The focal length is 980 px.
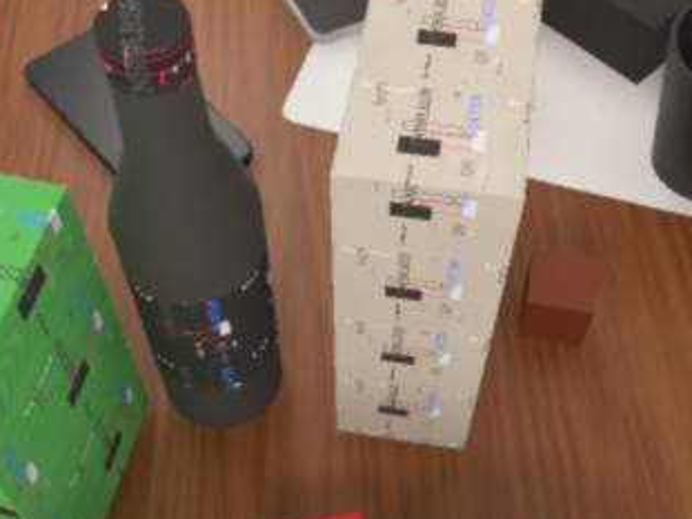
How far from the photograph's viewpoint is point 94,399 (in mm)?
410

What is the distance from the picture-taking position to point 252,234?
37.4cm

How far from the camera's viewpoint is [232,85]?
1.995ft

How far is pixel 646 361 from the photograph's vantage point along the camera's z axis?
49.8 cm

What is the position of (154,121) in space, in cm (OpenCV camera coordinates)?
(-6.2, -4.5, 31.9)

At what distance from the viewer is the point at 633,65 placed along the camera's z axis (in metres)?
0.60

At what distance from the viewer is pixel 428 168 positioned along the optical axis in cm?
31.5

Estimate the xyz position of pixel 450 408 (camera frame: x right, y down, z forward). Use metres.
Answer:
(0.047, 0.067, 0.437)

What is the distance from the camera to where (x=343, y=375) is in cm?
42.7

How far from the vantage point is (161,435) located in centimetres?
47.5

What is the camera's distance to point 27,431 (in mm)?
350

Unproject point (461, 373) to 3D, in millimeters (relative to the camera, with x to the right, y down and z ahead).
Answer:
(48, 48, 408)
